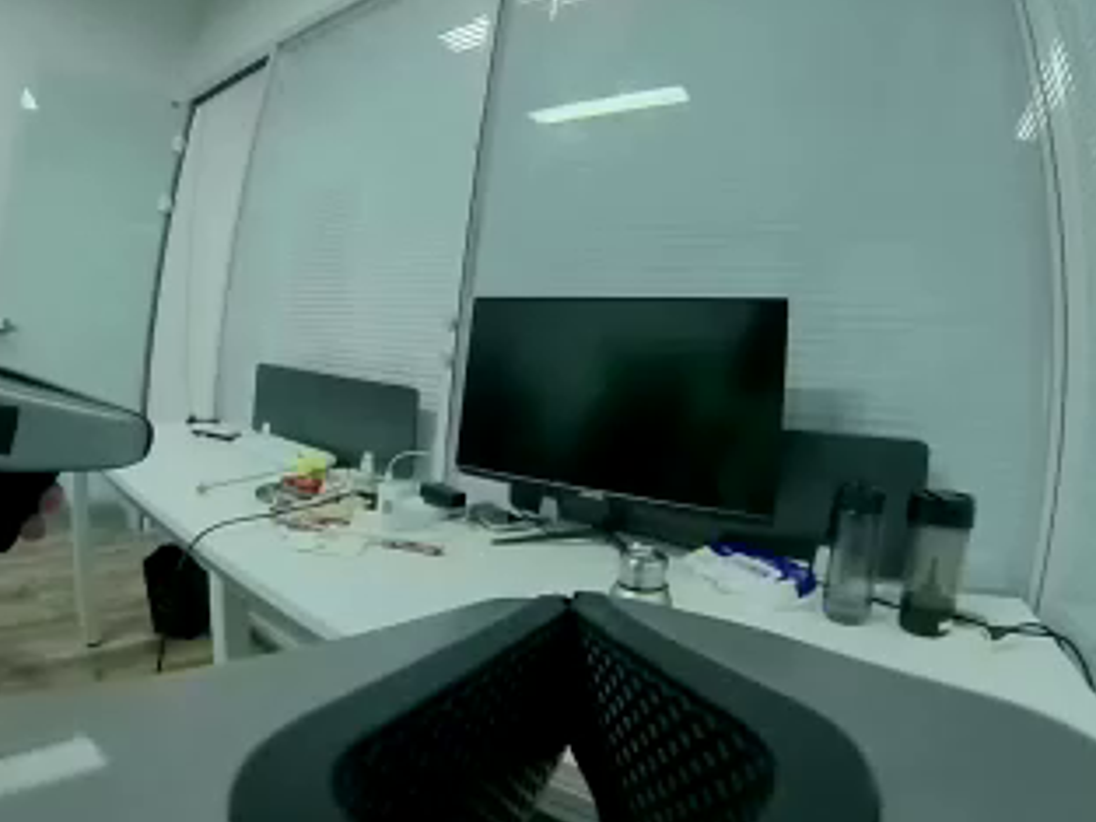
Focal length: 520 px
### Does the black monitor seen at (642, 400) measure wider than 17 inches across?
no

